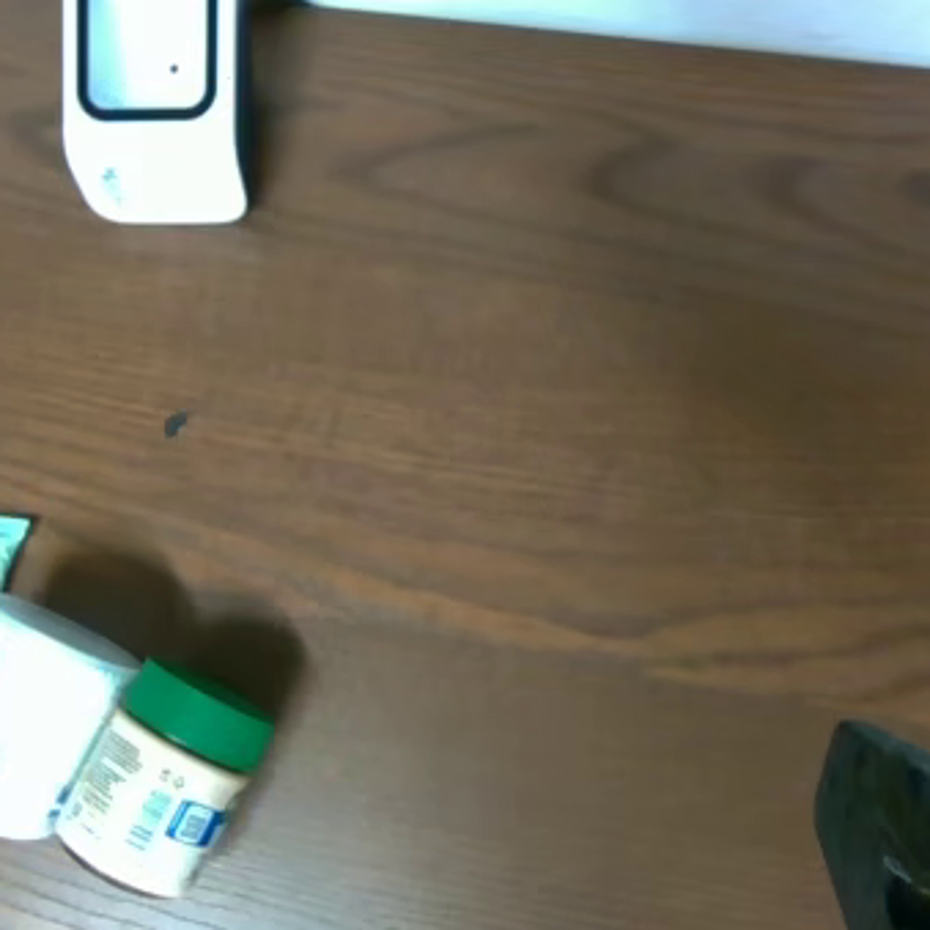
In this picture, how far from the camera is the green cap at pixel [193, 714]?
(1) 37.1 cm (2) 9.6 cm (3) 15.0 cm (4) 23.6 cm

1

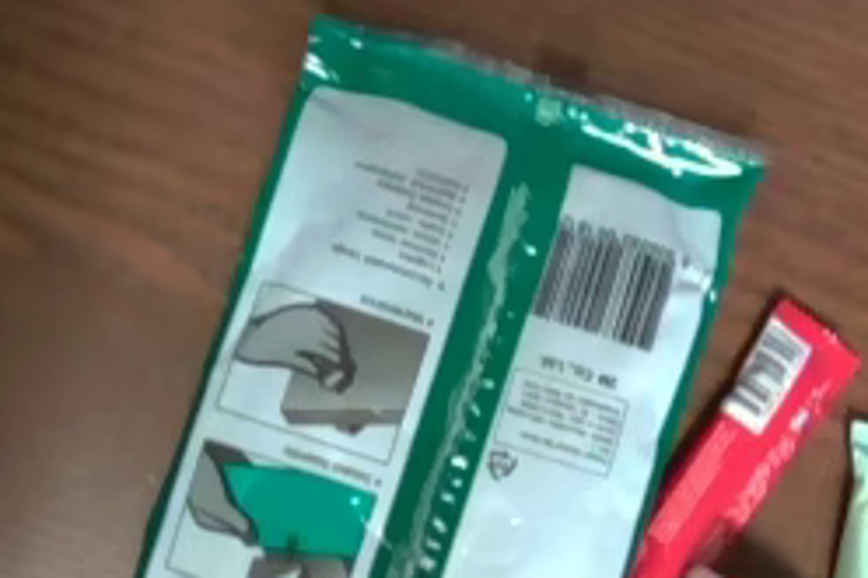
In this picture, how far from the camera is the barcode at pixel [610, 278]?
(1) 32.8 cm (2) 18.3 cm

1

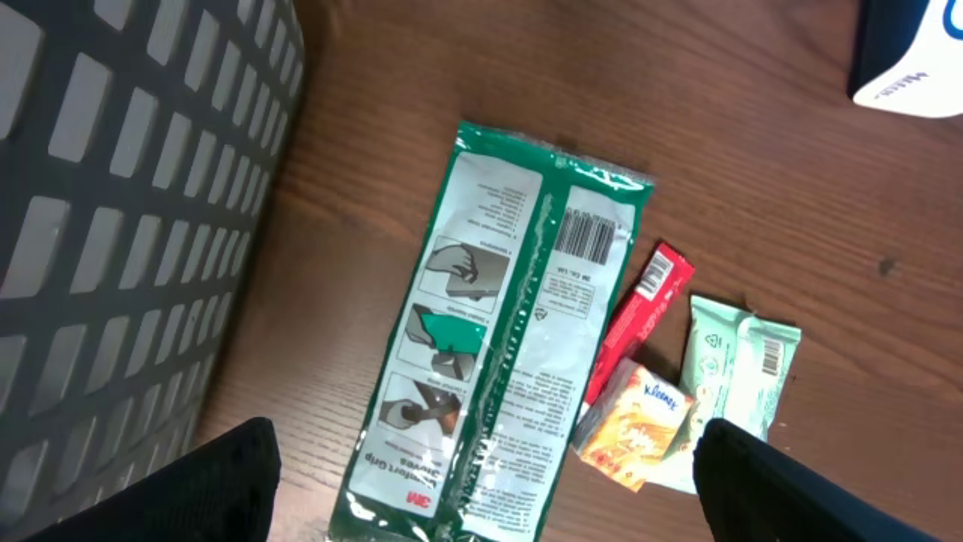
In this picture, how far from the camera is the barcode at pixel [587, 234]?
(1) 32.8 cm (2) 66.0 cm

1

